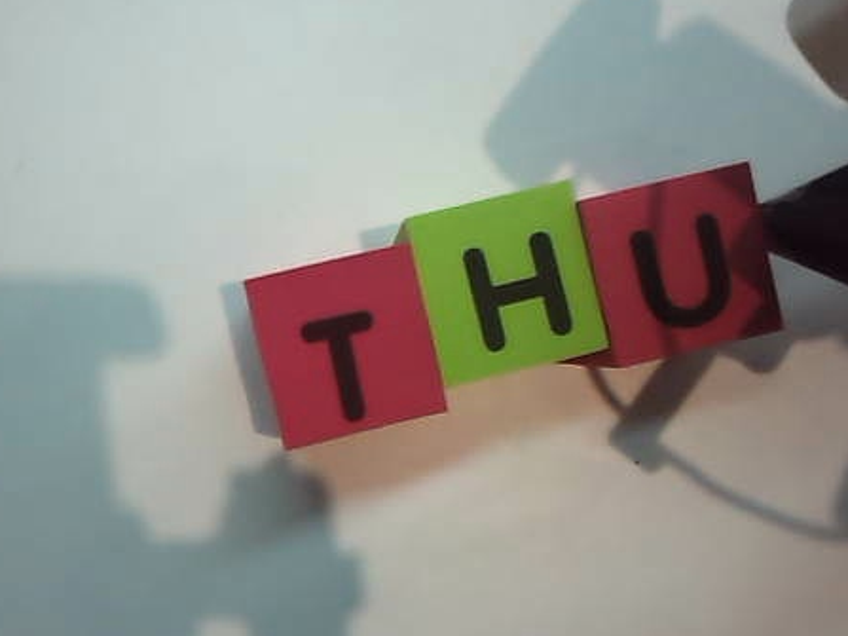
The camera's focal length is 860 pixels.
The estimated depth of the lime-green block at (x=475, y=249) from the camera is 25 centimetres.
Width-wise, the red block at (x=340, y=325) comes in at 5 centimetres.
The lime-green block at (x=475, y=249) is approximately 5 centimetres in width.
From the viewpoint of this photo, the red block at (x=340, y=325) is 24 centimetres away.
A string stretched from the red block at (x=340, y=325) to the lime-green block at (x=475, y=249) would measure 5 centimetres.
